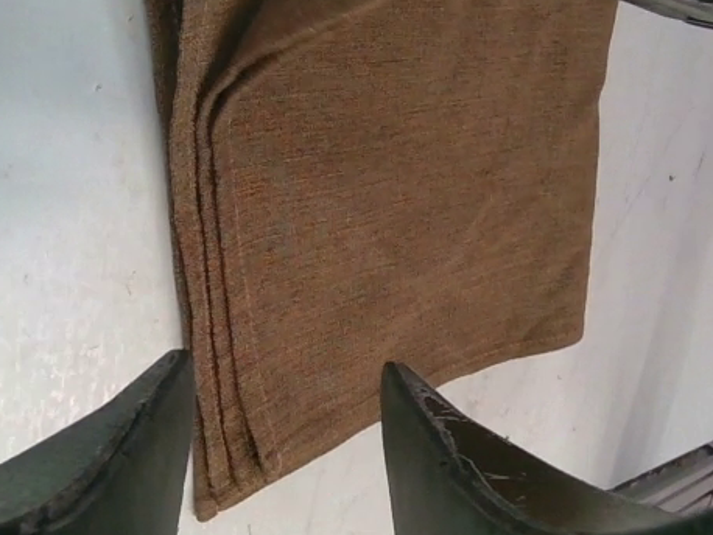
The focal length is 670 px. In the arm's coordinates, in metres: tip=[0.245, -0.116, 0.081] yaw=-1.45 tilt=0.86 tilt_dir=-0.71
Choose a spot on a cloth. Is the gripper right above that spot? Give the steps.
Cloth: at (379, 53)
Going straight down, the gripper lands at: (128, 292)
Offset right in the picture ≈ 0.101 m
Offset up in the picture ≈ 0.068 m
Picture right, in the arm's axes = (cos(yaw), sin(yaw)) = (cos(-1.45), sin(-1.45)) = (0.121, -0.993)
Picture up, in the arm's axes = (-sin(yaw), cos(yaw)) = (0.993, 0.121)
Move = offset right × picture right + offset up × picture up = 0.101 × (0.121, -0.993) + 0.068 × (0.993, 0.121) = (0.080, -0.092) m
Target = tip + move = (0.245, -0.116) + (0.080, -0.092) = (0.325, -0.208) m
Length of the move = √(0.080² + (-0.092)²) = 0.122 m
Lined up (within 0.02 m)? 0.122 ≥ 0.02, so no
